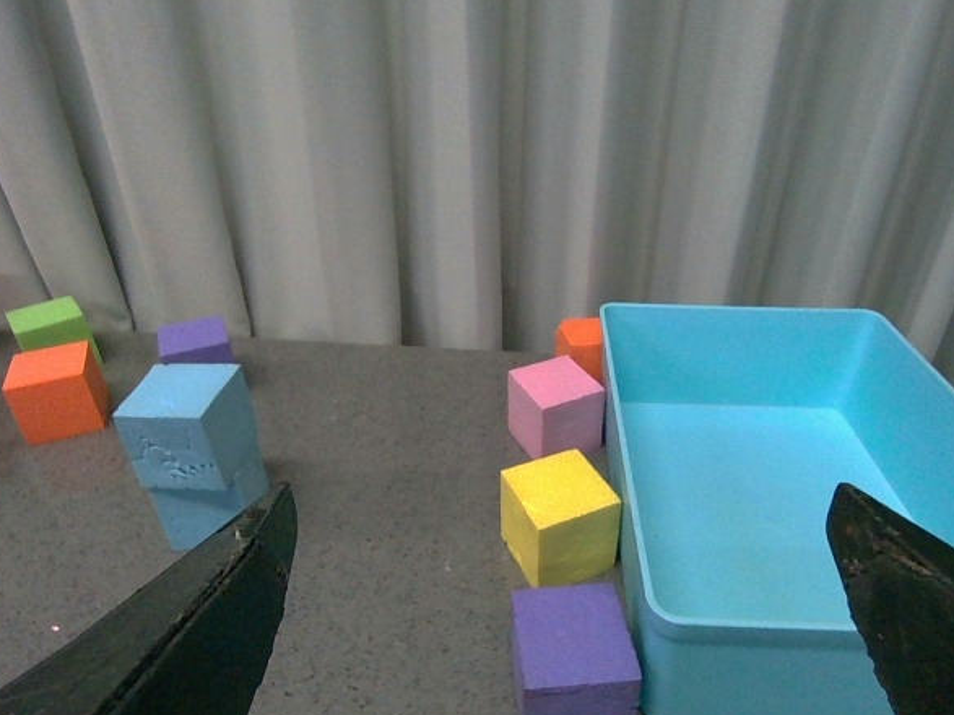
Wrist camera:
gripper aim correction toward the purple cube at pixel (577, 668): 3.1 centimeters to the right / 22.2 centimeters down.
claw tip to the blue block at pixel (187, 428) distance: 35.1 centimeters.
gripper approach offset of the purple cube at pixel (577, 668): 12.1 centimeters.
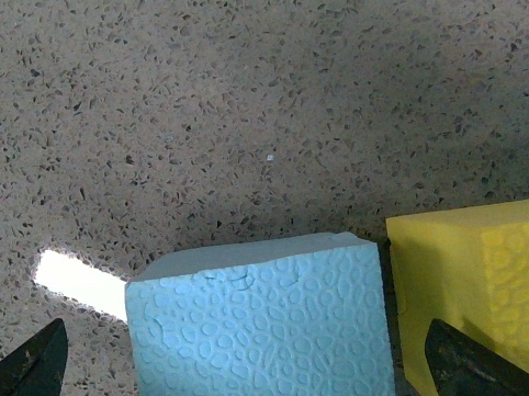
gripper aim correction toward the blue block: 0.6 centimeters to the right / 0.3 centimeters down.
